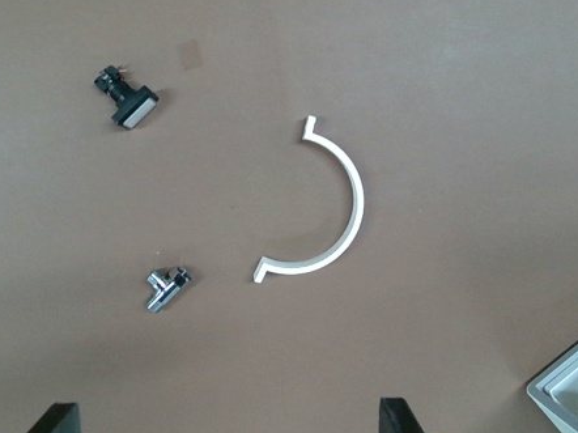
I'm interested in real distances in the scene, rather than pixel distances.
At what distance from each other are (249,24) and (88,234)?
0.30 metres

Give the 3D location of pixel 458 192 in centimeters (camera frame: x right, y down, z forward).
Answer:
(19.5, -2.7, 59.6)

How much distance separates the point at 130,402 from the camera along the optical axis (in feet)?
1.95

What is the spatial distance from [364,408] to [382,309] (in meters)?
0.13

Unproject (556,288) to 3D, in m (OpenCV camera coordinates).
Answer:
(0.321, 0.087, 0.622)

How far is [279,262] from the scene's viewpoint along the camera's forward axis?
58.2cm

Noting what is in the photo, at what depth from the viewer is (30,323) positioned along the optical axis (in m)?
0.57

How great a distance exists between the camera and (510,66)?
1.913 feet

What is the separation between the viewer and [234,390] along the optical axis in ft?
1.98

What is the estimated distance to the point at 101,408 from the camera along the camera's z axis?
0.59 m

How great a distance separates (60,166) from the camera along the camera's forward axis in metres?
0.55

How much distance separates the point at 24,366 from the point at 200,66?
1.331 feet

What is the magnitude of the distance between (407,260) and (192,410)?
312 millimetres

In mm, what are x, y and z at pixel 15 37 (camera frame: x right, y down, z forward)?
(-297, -194, 533)

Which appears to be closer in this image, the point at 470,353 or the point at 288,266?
the point at 288,266

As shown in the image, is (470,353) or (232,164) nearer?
(232,164)

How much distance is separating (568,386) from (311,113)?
1.466 ft

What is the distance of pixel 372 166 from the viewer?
1.916ft

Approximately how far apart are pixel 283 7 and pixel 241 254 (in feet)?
0.91

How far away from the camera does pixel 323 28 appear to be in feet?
1.84

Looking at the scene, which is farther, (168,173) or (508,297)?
(508,297)
